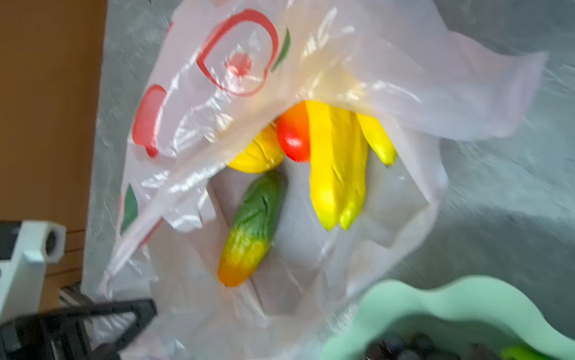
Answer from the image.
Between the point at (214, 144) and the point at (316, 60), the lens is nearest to the point at (316, 60).
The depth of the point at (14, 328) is 236 millimetres.
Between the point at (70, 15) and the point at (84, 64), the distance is 76 millimetres.
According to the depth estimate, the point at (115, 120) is 573 millimetres from the camera.
